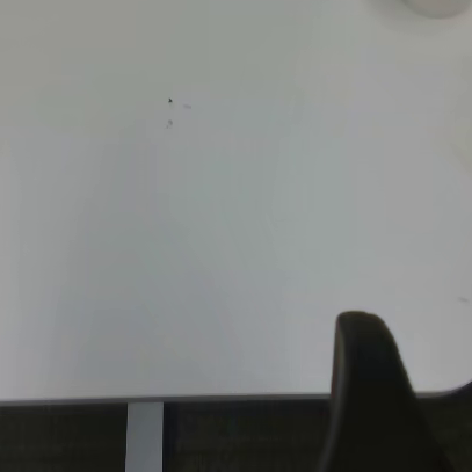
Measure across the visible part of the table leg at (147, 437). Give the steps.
Physical span ≈ 5.8 cm
Endpoints: (126, 437), (161, 437)
Span in pixels = 161 - 126 = 35 px
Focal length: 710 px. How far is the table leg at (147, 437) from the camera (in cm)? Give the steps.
Depth = focal length · physical span / span in pixels = 710 · 5.8 / 35 = 117.7 cm
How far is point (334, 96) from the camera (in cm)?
56.3
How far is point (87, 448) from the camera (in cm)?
121.2
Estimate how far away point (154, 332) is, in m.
0.483
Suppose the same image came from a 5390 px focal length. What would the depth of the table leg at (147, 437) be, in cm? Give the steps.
Depth = focal length · physical span / span in pixels = 5390 · 5.8 / 35 = 893.2 cm
